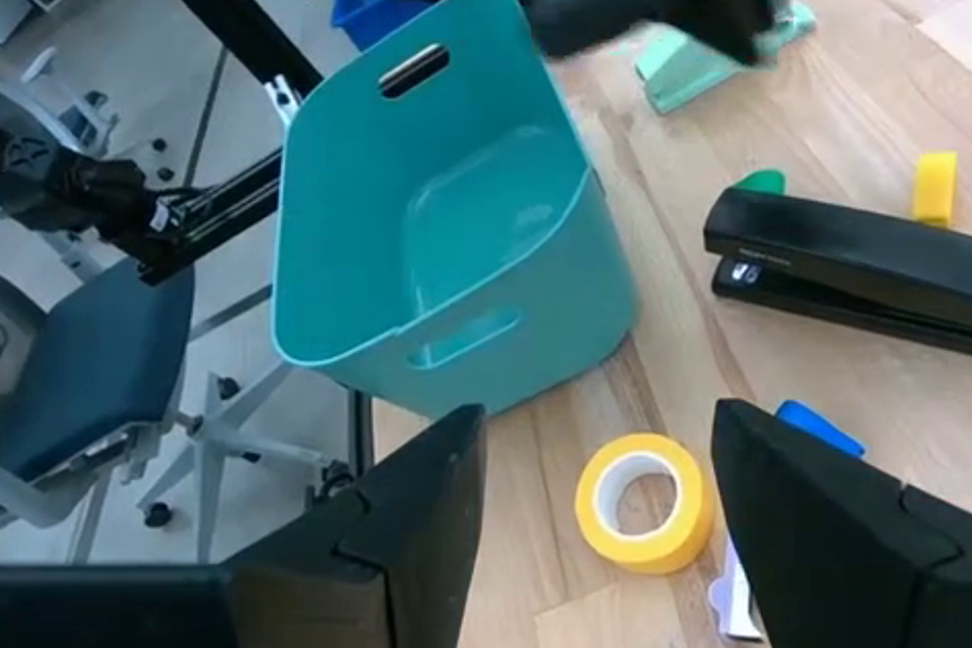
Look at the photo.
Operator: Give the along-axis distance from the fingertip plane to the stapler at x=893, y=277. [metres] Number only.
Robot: 0.177
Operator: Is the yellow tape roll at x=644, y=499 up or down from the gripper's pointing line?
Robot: down
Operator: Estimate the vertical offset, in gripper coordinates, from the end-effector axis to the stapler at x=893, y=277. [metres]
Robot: down by 0.030
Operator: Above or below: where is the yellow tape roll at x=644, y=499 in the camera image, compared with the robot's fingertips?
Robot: below
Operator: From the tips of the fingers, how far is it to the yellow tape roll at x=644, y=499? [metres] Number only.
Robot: 0.236
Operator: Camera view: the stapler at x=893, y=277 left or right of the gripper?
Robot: right
